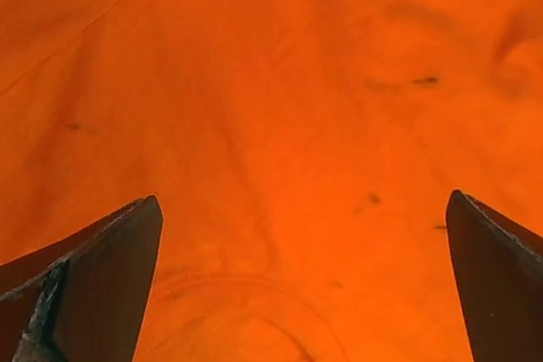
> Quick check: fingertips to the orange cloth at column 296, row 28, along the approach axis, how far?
0.093 meters
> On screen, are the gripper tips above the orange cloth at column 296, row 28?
no
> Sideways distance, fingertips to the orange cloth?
left 0.002 meters
